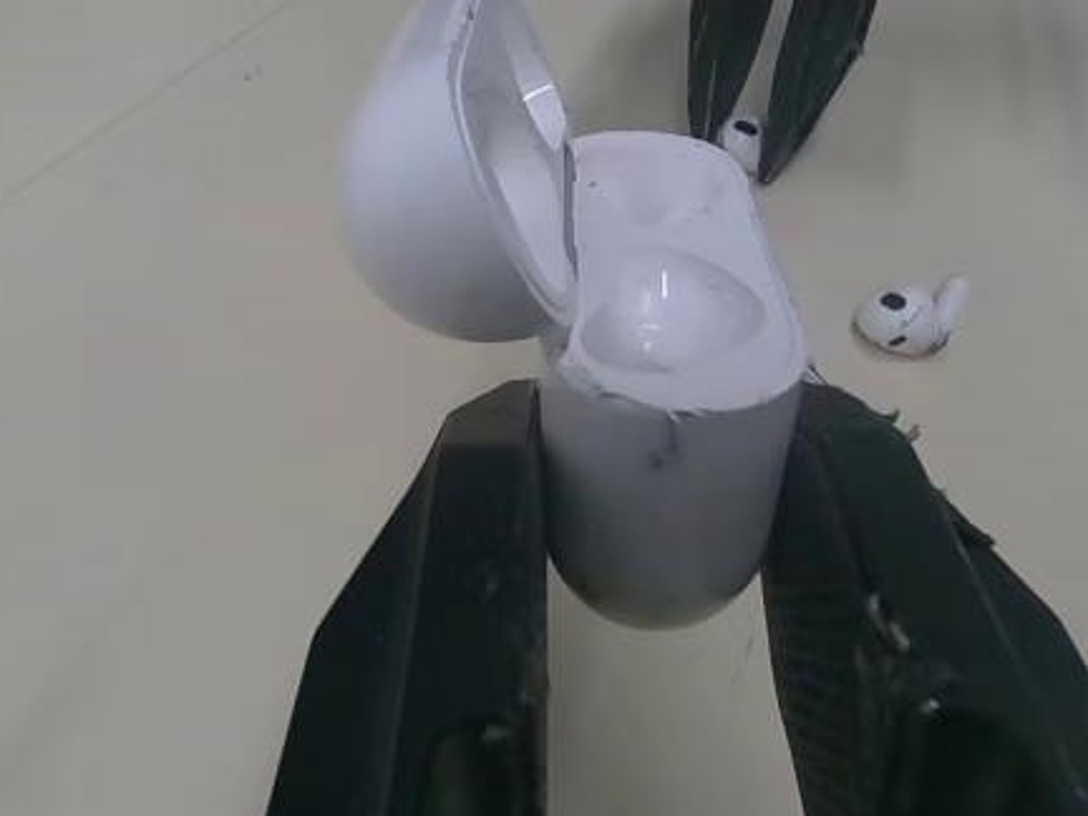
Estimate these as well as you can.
Input: Guess how far the earbud seen at column 900, row 321 is from the lens. [centimetres] Roughly is fine.
Output: About 22 centimeters.
